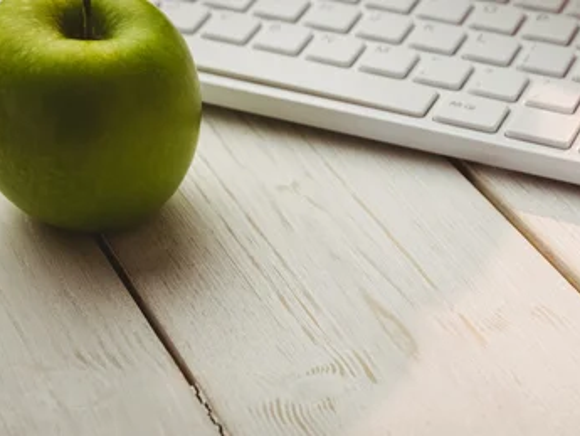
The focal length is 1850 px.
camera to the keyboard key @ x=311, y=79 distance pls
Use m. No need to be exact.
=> It's 0.55 metres away.
